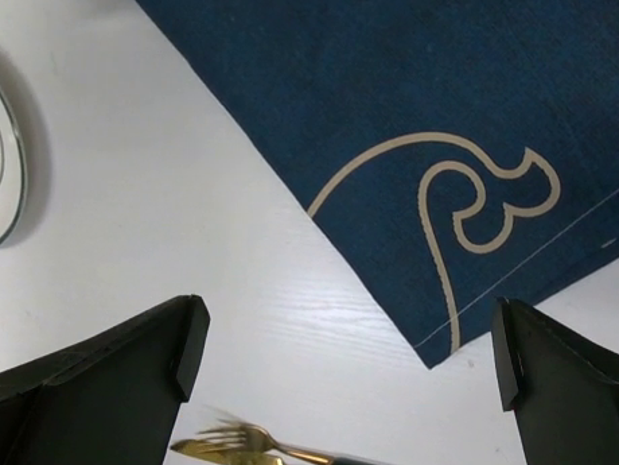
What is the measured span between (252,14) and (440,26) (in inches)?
4.45

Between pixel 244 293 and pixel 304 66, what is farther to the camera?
pixel 244 293

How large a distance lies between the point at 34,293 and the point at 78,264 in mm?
66

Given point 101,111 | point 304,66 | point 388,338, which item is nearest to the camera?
point 304,66

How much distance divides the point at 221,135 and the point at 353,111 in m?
0.094

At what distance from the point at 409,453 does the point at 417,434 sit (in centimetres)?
1.7

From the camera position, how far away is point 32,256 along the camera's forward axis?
46.4 centimetres

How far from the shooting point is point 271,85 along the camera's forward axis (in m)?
0.325

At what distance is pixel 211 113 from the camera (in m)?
0.351

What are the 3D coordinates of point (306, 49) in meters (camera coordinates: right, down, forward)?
(-0.001, -0.106, 0.309)

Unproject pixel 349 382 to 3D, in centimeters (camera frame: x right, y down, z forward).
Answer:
(2.8, 10.2, 35.9)

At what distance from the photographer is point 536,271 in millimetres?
283

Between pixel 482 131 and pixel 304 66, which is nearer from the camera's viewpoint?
pixel 482 131

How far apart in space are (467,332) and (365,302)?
0.067 meters

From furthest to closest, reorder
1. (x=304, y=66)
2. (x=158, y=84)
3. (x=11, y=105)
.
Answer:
(x=11, y=105) → (x=158, y=84) → (x=304, y=66)

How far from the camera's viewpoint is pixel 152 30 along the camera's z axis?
0.354 meters

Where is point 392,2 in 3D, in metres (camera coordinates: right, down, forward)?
(0.045, -0.123, 0.280)

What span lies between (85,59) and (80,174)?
84mm

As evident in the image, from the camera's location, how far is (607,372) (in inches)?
3.35

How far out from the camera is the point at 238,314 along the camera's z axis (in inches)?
15.15

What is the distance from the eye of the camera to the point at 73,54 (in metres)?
0.388

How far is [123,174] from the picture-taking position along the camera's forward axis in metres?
0.397

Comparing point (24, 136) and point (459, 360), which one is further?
point (24, 136)
